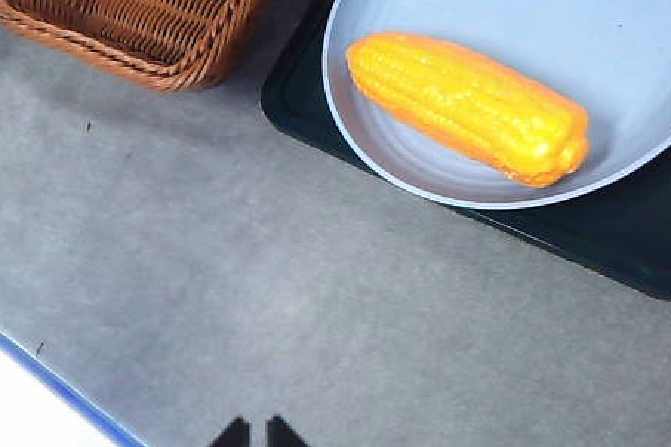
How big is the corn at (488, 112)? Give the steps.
Real size: about 13.3 cm
Edges: (353, 43), (581, 160)
Apparent size = sqrt((581 - 353)^2 + (160 - 43)^2) = 256 px
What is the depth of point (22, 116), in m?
0.502
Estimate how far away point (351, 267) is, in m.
0.368
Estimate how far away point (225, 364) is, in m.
0.380
